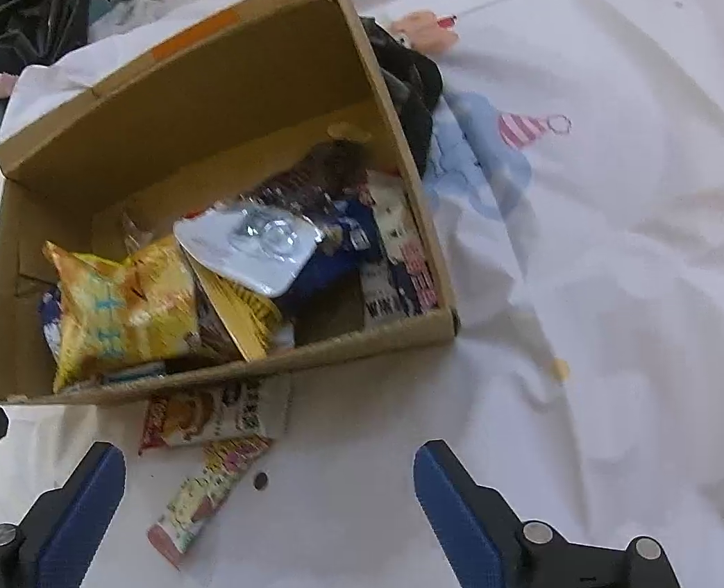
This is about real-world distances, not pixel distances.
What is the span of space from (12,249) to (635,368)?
399 millimetres

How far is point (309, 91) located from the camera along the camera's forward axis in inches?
10.38

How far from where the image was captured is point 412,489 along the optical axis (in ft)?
0.63

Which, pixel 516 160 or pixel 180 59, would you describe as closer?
pixel 180 59

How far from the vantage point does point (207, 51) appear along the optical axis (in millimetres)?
207

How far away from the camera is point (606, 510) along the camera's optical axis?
0.503 feet

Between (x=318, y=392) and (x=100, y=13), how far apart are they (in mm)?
1167

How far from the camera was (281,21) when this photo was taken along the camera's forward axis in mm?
201

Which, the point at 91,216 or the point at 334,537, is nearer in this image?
the point at 334,537

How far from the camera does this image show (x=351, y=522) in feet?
0.63

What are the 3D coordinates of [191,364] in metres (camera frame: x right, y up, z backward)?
(-0.089, -0.036, -0.209)

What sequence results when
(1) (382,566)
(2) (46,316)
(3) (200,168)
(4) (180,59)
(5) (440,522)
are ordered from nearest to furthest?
(5) (440,522) < (1) (382,566) < (4) (180,59) < (2) (46,316) < (3) (200,168)

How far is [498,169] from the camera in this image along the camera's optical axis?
25.9 cm

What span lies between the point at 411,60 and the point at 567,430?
26.9 cm

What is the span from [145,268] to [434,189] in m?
0.18

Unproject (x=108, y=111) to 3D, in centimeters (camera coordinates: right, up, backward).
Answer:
(-15.6, 12.5, -22.5)

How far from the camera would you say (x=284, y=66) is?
23.6 cm

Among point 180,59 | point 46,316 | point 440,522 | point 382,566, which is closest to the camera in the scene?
point 440,522

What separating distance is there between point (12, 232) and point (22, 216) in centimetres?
1.9

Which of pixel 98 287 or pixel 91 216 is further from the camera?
pixel 91 216

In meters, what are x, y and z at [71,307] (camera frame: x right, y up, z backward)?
(-0.146, -0.004, -0.181)

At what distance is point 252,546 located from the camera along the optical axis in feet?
0.65

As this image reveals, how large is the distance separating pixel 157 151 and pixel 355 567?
303 millimetres
